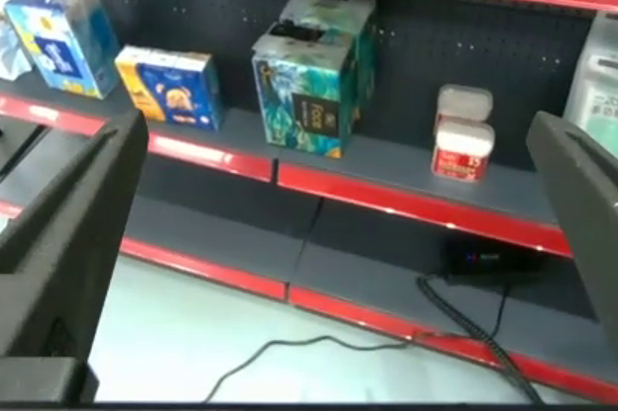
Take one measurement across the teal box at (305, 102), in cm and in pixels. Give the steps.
True size ≈ 19.6 cm
Opposite edges: (305, 27), (305, 149)
Size in pixels = 149 − 27 = 122 px
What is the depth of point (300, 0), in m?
0.780
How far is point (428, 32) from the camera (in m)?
0.850
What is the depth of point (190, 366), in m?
1.112
